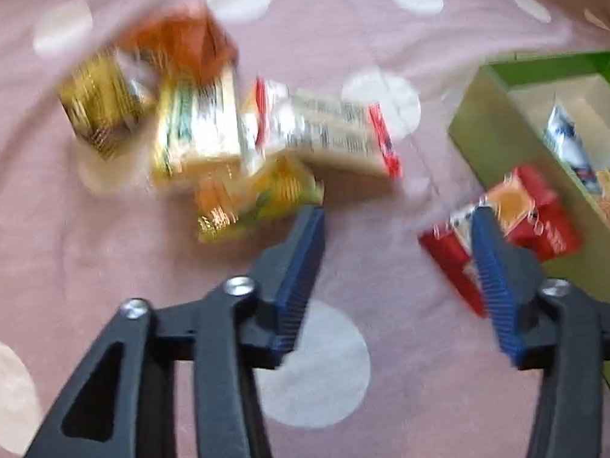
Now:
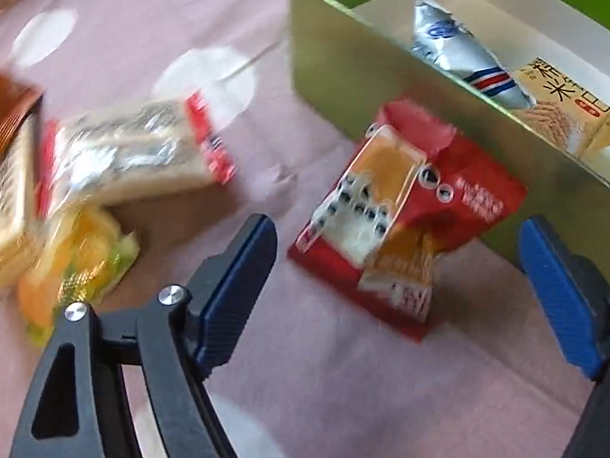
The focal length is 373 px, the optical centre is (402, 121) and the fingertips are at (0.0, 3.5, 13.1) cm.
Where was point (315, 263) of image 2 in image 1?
[441, 247]
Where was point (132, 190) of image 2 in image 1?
[331, 158]
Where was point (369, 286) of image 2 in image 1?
[470, 269]
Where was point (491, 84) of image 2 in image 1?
[583, 176]
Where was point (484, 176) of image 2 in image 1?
[562, 227]
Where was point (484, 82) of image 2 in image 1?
[580, 174]
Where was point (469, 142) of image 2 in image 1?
[560, 205]
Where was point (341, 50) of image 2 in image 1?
[494, 119]
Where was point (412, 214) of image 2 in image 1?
[517, 234]
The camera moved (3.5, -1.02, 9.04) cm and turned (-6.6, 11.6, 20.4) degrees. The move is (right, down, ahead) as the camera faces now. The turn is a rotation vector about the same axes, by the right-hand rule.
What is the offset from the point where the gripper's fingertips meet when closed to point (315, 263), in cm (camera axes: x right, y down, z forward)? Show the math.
Same point in image 1: (441, 247)
Lens distortion: too large to triangulate
Estimated depth ≈ 14.2 cm
Right of the camera ≈ -3.6 cm
Down from the camera ≈ 5.8 cm
Offset = (right, down, depth) - fingertips = (-3.6, 5.8, 14.2) - (0.0, 3.5, 13.1) = (-3.6, 2.3, 1.1) cm
If I closed now, would that point be between the fingertips? no
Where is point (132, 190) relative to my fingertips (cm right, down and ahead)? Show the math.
Same point in image 1: (331, 158)
Lens distortion: too large to triangulate
Estimated depth ≈ 12.9 cm
Right of the camera ≈ -11.8 cm
Down from the camera ≈ 3.0 cm
Offset = (right, down, depth) - fingertips = (-11.8, 3.0, 12.9) - (0.0, 3.5, 13.1) = (-11.8, -0.5, -0.2) cm
If I closed now, would that point be between the fingertips? no
